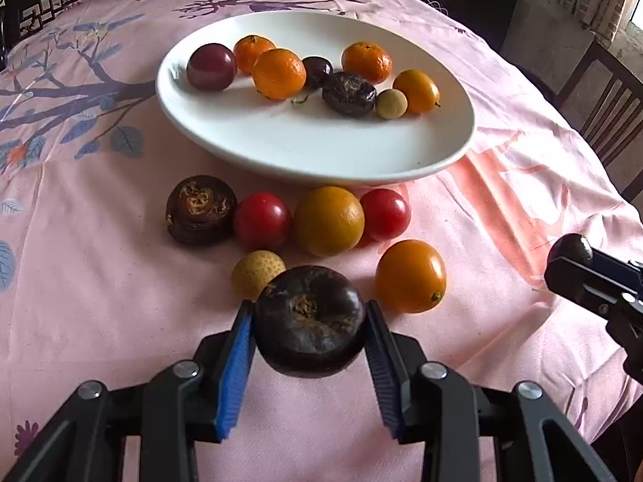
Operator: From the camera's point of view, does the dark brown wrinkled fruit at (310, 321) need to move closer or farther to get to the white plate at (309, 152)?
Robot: farther
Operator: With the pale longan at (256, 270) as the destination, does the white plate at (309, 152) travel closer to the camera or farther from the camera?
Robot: closer
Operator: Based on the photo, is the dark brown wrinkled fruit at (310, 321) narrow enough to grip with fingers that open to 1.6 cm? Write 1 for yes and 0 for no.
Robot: 0
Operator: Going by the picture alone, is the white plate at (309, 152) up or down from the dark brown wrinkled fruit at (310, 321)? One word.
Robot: up
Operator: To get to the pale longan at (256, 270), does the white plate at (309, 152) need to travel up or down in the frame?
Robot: down
